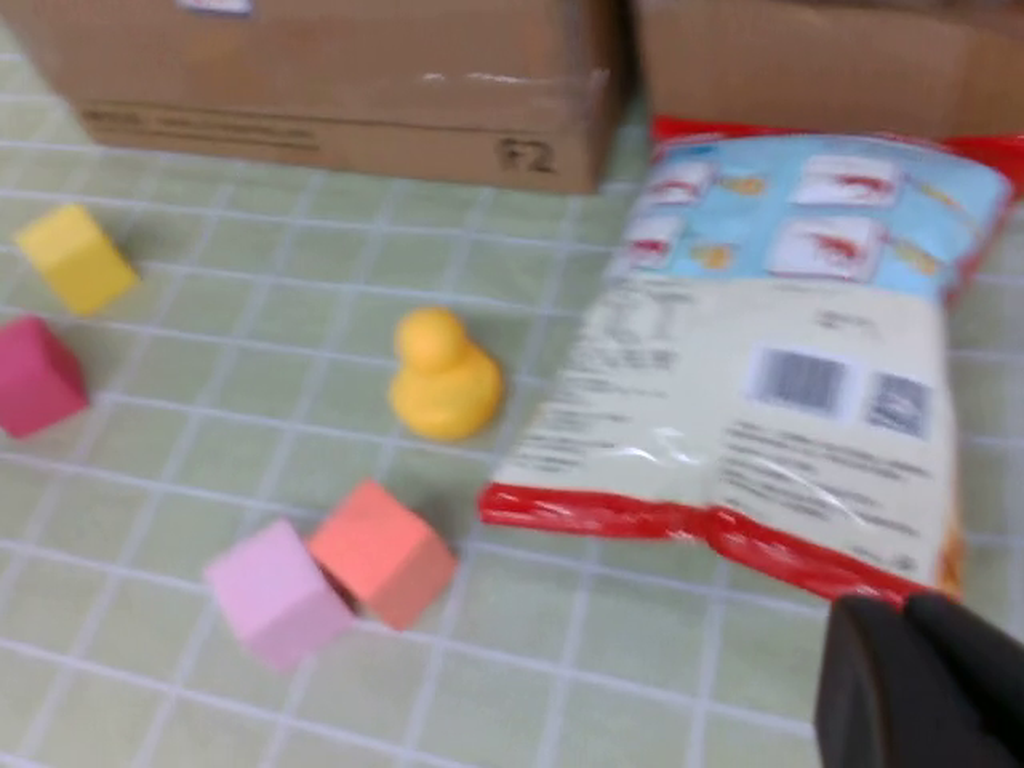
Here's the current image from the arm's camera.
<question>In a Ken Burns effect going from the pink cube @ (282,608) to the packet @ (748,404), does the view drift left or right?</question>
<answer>right</answer>
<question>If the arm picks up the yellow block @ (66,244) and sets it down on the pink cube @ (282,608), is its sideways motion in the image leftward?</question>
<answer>no</answer>
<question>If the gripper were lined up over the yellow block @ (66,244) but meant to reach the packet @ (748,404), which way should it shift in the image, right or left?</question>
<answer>right</answer>
